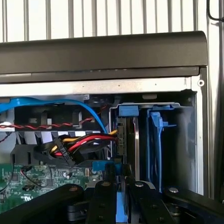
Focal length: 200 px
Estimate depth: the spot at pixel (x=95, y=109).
21.6 cm from the camera.
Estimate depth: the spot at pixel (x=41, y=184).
31.0 cm from the camera.
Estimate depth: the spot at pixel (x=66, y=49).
15.5 cm from the camera.
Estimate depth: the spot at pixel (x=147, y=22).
33.1 cm from the camera.
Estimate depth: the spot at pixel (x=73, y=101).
19.4 cm from the camera.
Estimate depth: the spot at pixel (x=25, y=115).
22.8 cm from the camera.
